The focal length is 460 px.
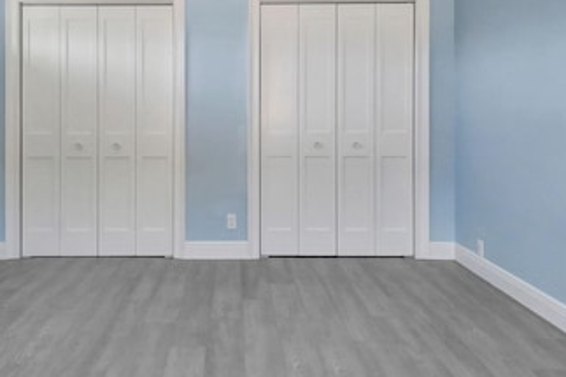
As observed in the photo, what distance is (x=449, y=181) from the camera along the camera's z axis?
4.01 meters

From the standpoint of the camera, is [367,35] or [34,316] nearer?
[34,316]

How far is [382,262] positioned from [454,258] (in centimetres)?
59

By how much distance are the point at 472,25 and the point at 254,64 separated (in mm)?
1686

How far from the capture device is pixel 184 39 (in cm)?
362

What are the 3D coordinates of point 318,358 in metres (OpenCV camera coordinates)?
(0.15, 0.81, 2.41)

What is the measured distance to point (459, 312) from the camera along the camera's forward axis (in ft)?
9.94

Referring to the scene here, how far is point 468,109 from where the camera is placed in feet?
12.2

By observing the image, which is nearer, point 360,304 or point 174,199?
point 360,304

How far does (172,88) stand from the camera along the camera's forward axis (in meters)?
3.70

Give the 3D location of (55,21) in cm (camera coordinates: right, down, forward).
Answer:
(-190, -139, 355)

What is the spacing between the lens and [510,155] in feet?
10.5

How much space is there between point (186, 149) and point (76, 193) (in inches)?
39.4

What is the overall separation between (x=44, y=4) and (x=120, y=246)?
6.94 feet

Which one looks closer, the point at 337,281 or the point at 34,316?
the point at 34,316

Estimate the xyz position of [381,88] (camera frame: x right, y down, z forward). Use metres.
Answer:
(0.80, -0.85, 3.90)

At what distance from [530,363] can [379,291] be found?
1028 millimetres

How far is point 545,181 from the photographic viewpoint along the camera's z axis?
287cm

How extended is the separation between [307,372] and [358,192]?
1.99 meters

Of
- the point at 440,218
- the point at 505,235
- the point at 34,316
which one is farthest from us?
the point at 440,218

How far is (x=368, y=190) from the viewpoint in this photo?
4.01m

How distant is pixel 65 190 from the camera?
3.73m

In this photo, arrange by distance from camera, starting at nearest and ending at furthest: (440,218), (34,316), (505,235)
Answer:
(34,316)
(505,235)
(440,218)
